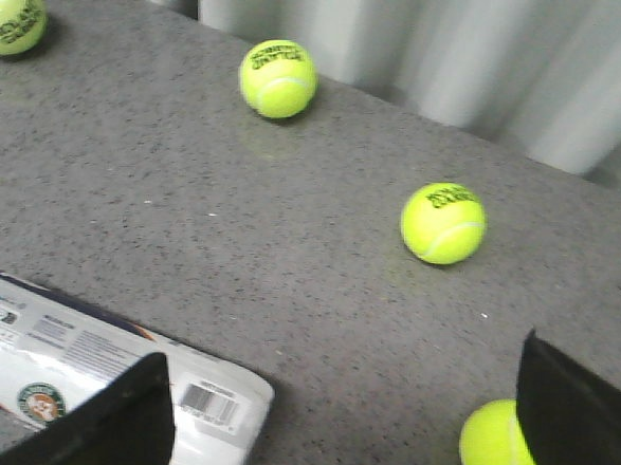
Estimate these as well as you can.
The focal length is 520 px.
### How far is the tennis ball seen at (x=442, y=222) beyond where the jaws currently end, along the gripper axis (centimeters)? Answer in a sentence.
In the gripper's forward direction, the gap from the tips to the tennis ball seen at (x=442, y=222) measures 28.9 cm.

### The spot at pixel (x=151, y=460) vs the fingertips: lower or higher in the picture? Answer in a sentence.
The spot at pixel (x=151, y=460) is lower in the picture.

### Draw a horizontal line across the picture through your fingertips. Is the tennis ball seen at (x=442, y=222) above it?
Yes.

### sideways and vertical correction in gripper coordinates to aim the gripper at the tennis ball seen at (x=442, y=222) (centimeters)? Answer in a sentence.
The alignment correction needed for the tennis ball seen at (x=442, y=222) in gripper coordinates is 7.9 cm to the right and 5.8 cm down.

